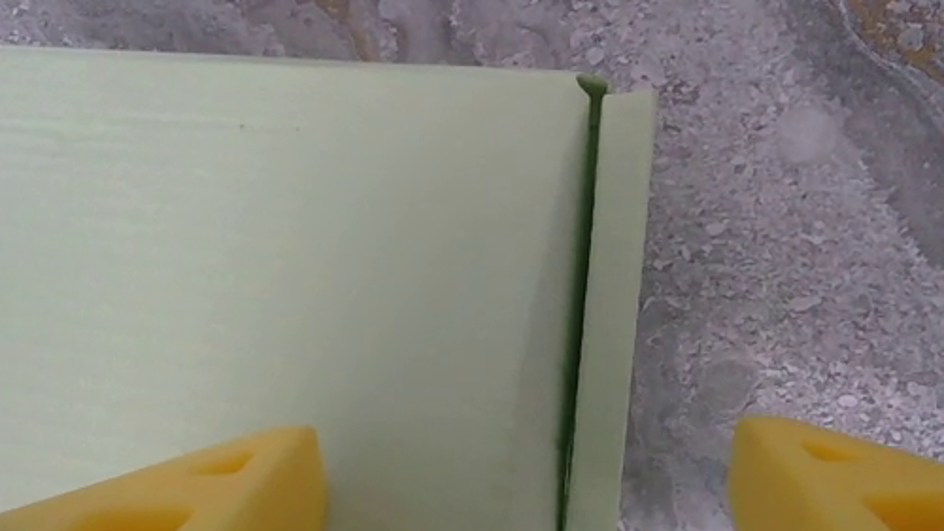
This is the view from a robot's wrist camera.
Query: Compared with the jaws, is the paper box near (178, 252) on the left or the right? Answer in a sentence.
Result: With respect to the fingers, the paper box near (178, 252) is located on the left.
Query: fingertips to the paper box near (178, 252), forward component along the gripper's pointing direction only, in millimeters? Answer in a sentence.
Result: Moving straight along its axis, the tool tip reaches the level of the paper box near (178, 252) after 31 mm.
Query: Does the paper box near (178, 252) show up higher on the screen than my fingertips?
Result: Yes.
